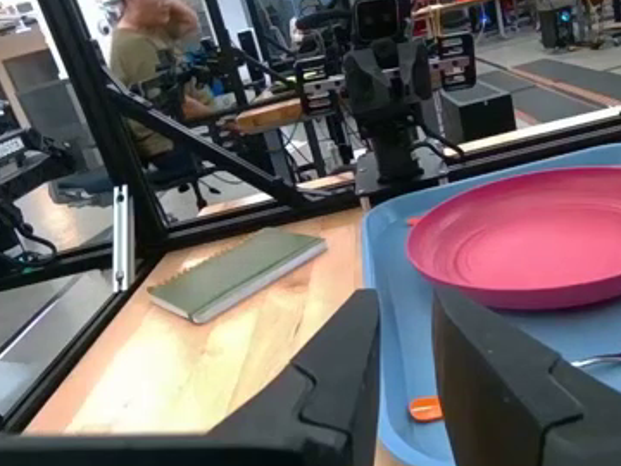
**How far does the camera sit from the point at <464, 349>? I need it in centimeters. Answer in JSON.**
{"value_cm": 8.3}

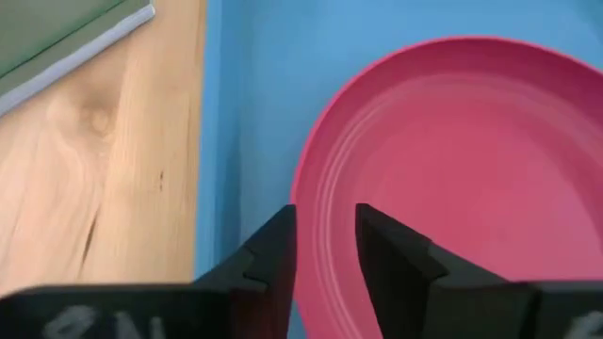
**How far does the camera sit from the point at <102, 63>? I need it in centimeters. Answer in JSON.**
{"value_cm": 21.5}

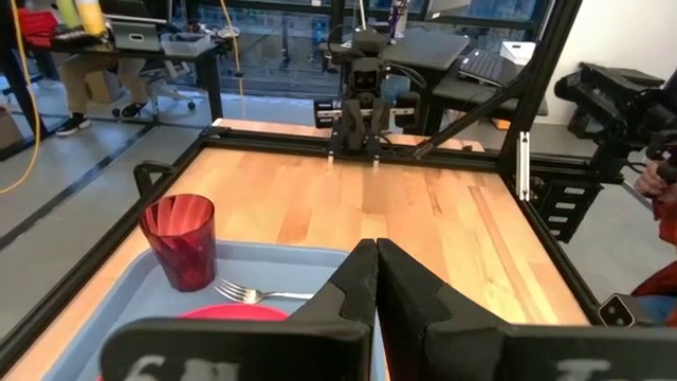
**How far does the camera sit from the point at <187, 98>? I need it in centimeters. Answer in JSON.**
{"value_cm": 311.3}

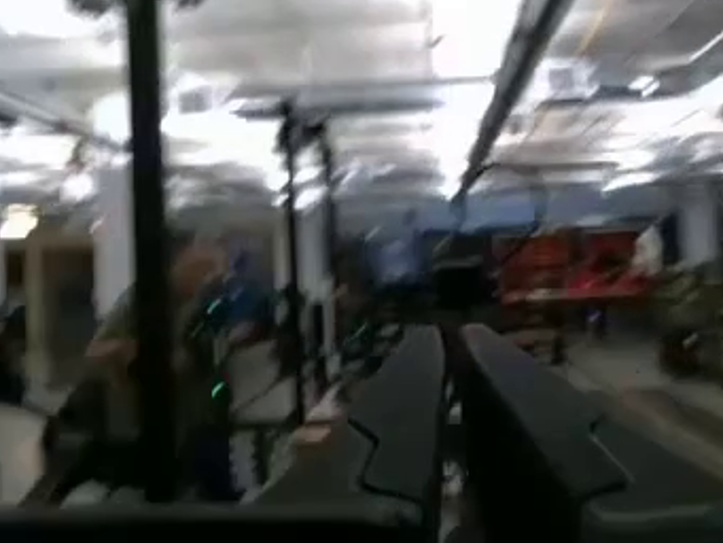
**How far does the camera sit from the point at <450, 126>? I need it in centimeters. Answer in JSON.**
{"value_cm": 475.3}

